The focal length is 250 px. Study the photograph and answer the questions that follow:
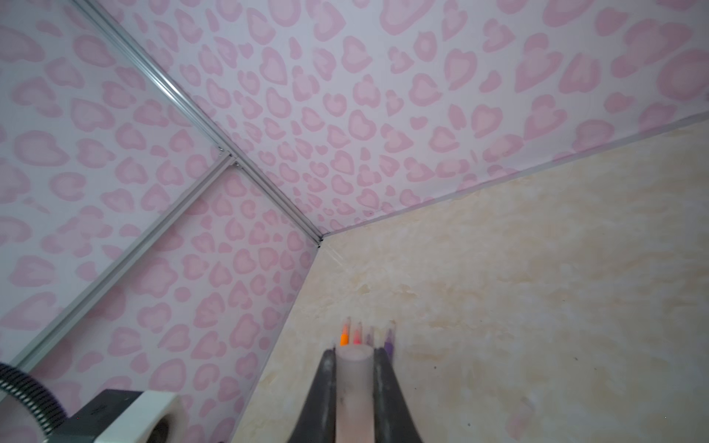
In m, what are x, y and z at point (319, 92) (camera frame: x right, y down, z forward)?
(-0.075, -0.281, 0.573)

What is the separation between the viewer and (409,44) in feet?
1.492

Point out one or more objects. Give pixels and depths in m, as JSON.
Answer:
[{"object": "pen group", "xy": [344, 337], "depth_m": 0.523}, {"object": "held pen cap", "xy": [355, 383], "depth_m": 0.076}]

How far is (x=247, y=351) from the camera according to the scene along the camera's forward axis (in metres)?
0.707

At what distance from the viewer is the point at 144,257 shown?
1.914 ft

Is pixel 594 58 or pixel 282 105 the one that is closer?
pixel 594 58

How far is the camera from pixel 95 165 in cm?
55.1

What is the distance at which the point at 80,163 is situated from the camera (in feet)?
1.754

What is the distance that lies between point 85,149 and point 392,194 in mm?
725

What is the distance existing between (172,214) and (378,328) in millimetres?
554

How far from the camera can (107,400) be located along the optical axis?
0.134m

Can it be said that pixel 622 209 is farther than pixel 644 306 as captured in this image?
Yes

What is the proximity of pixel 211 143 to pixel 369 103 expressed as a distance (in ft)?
1.651

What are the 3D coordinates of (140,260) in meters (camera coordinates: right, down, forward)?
(-0.493, 0.081, 0.577)

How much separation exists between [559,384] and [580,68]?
0.444 meters

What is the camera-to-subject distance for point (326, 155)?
0.690 meters

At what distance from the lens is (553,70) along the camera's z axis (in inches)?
16.23

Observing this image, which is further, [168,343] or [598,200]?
[168,343]
